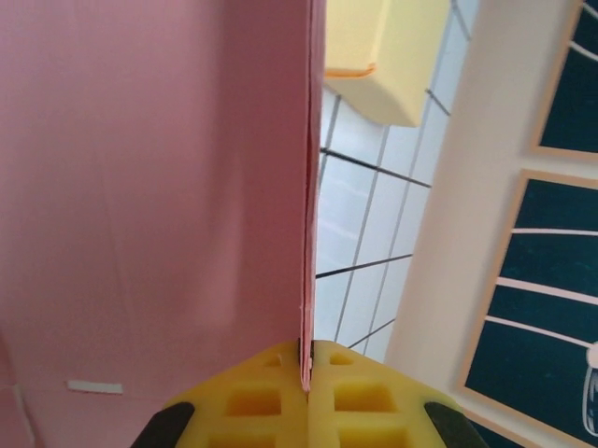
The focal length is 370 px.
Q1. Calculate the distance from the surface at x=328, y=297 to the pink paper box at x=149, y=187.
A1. 23.1 cm

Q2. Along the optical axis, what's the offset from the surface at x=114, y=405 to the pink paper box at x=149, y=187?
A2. -3.1 cm

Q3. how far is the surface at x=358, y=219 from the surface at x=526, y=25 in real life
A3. 38.6 cm

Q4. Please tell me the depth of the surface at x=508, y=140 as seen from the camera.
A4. 49.9 cm

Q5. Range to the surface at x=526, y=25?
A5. 48.6 cm

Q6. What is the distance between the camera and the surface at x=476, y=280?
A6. 52.2 cm

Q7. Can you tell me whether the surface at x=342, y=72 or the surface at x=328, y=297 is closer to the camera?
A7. the surface at x=342, y=72

